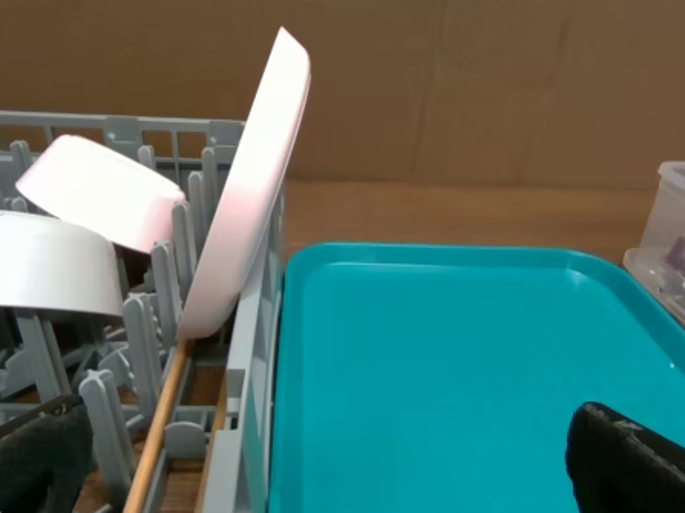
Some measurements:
<question>Determine whether the teal tray seen at (451,343) is within 120 mm of the end-effector fingertips.</question>
<answer>no</answer>
